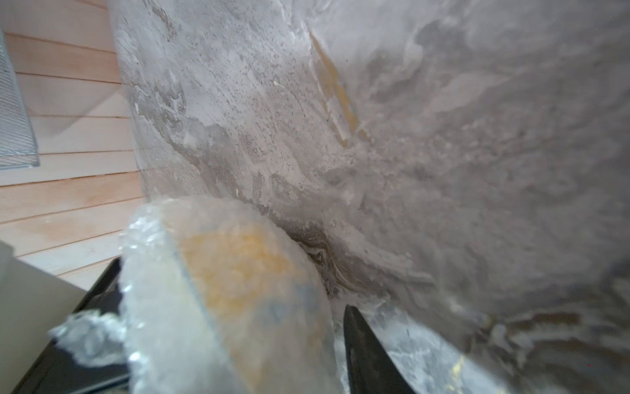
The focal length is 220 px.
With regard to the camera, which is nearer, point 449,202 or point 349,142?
point 449,202

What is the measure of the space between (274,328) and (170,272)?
0.130 ft

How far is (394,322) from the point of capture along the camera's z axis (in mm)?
102

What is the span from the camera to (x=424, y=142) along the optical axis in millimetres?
78

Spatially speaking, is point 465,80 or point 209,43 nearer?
point 465,80

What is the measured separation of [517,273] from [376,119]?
6.6 cm

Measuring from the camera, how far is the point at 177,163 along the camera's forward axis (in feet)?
0.91

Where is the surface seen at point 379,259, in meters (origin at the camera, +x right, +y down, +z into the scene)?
(0.035, 0.028, 0.100)

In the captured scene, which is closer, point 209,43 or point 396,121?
point 396,121

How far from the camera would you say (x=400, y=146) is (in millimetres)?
84

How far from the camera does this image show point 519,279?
0.221ft

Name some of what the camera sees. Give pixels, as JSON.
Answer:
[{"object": "bowl", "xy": [238, 272]}]

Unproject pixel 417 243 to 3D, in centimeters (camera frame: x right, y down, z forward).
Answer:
(4.5, 1.8, 8.7)

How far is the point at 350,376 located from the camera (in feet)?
0.28

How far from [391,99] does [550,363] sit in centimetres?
9.2

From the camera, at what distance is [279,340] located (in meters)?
0.07

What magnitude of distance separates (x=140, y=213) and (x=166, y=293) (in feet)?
0.13

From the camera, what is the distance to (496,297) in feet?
0.24
